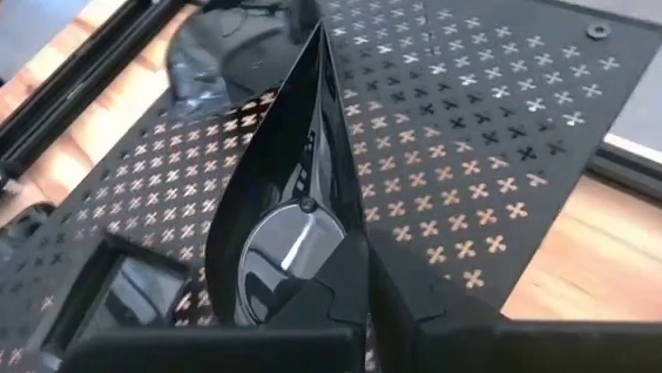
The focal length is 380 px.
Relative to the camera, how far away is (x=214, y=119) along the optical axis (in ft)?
0.701

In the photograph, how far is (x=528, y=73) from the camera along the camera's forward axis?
0.171 meters

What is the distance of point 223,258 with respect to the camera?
0.125 meters

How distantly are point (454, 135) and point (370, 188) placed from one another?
4.5 centimetres

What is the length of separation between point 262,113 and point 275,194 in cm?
9.2

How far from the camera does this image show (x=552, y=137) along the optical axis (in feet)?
0.512

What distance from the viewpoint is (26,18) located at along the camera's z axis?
240.4cm

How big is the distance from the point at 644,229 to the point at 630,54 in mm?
149

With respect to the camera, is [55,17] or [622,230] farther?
[55,17]

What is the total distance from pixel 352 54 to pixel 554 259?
0.640 ft

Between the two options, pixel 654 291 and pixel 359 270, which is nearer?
pixel 359 270

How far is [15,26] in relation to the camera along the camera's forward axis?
2.399 meters

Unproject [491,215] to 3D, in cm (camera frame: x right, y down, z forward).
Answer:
(6.3, 1.1, 15.0)

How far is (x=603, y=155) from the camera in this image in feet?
0.863

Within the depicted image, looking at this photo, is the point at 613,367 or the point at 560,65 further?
the point at 560,65

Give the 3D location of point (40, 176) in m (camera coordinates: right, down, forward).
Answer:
(-0.339, -0.012, 0.441)

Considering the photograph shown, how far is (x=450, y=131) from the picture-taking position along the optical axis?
171 millimetres

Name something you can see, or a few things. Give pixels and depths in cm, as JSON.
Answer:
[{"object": "glossy black teardrop plate", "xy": [294, 203], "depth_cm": 12.3}]
